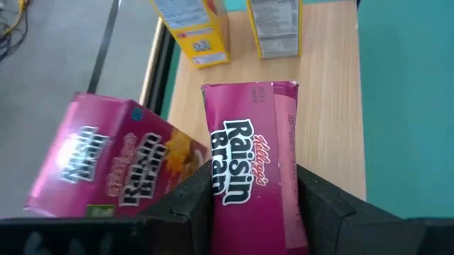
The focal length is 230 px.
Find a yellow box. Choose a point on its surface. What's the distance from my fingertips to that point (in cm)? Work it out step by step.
Where the fingertips would meet: at (250, 169), depth ≈ 11.0 cm
Yellow box: at (274, 14), depth ≈ 18.5 cm
Forward = object depth - fingertip depth = 18.5 - 11.0 = 7.5 cm
Right of the fingertips ≈ 2.7 cm
Down from the fingertips ≈ -11.2 cm
Distance = √(forward² + right² + down²) = √(7.5² + 2.7² + (-11.2)²) = 13.7 cm
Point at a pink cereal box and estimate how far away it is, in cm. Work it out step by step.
Location: (257, 222)
Opposite edges: (212, 172), (295, 167)
Size in pixels = √((295 - 212)² + (172 - 167)²) = 83 px
Actual size ≈ 2.9 cm
Depth = focal length · actual size / size in pixels = 230 · 2.9 / 83 = 8.0 cm
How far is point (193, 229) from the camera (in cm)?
6.1
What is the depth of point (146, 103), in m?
0.306
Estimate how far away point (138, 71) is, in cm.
147.9
